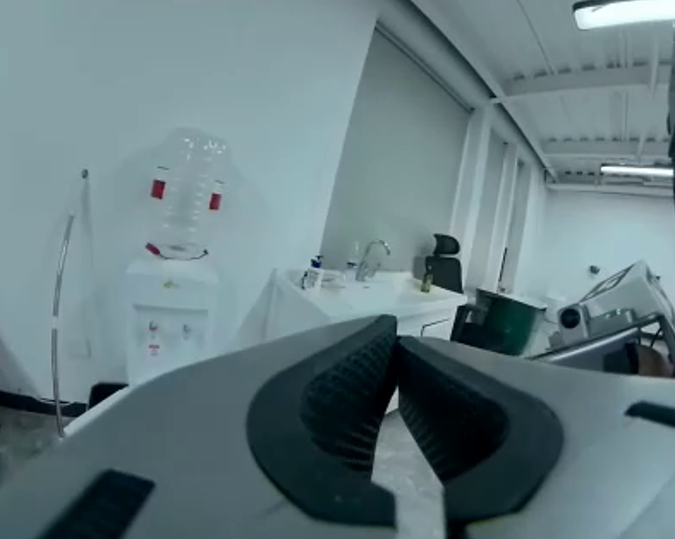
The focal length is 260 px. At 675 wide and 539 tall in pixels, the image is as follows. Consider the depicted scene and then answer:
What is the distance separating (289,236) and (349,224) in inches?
20.34

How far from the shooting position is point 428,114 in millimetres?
1900

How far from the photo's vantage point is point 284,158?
1.223 metres

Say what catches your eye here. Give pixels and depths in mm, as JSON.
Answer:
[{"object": "dispenser", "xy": [169, 297], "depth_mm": 841}]

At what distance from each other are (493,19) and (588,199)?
3.906 metres

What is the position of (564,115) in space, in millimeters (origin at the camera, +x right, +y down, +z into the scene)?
(2761, -1802, 2044)

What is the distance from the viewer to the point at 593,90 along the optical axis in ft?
4.133

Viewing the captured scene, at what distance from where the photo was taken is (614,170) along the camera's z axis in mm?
2250

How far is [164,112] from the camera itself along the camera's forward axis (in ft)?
2.923

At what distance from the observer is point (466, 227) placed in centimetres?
236.8

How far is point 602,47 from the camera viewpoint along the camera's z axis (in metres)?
0.887

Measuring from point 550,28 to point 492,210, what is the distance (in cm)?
221.5

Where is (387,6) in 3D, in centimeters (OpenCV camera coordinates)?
(25.1, -179.8, 119.8)

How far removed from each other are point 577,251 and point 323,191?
4.701 m

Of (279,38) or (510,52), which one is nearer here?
(279,38)

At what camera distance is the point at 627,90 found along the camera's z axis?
3.322ft

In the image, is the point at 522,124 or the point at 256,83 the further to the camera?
the point at 522,124

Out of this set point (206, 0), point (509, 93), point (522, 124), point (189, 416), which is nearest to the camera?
point (189, 416)
